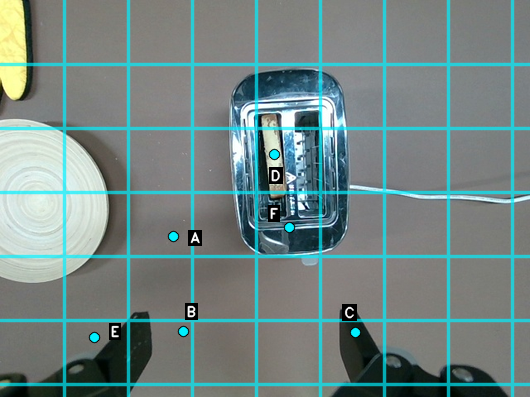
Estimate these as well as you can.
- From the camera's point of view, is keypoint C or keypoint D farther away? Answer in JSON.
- {"answer": "keypoint D"}
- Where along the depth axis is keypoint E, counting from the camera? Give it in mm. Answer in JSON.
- {"answer_mm": 646}
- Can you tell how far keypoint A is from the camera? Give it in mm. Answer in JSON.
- {"answer_mm": 621}
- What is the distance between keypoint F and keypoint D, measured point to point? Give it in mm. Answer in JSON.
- {"answer_mm": 99}
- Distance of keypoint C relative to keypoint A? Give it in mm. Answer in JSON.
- {"answer_mm": 541}
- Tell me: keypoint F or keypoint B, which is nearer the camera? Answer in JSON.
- {"answer": "keypoint F"}
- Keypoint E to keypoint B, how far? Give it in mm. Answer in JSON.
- {"answer_mm": 185}
